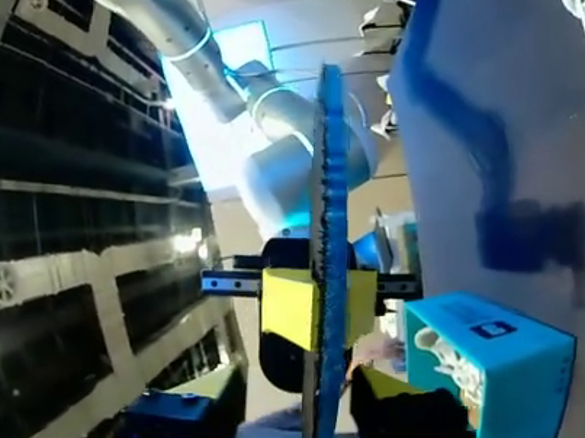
Depth estimate for the spot at <227, 208>, please. Use m. Use a full sentence.
Answer: The camera is separated from the spot at <227, 208> by 2.42 m.
Tell me if the spot at <411, 167> is nearer to the camera than 1.4 m.
Answer: Yes.
I want to know how far the spot at <217, 321> is from the camera. Use m. Use a full sentence.
Answer: The camera sees the spot at <217, 321> at a depth of 5.86 m.
quick q: the spot at <289, 366> under 0.13 m from the cam?
Answer: No.
For this image, determine the depth of the spot at <182, 90>. Use m. Use a full sentence.
Answer: The picture puts the spot at <182, 90> at a depth of 1.72 m.
3 m — is the spot at <174, 306> closer than that to the camera?
Answer: No.
depth from camera for the spot at <507, 364>
Use m. Use a full sentence.
Answer: The picture puts the spot at <507, 364> at a depth of 0.23 m.
how far away is the spot at <507, 364> from the spot at <182, 90>
Use m. Use a full sentence.
Answer: The spot at <182, 90> and the spot at <507, 364> sit about 1.99 m from each other.
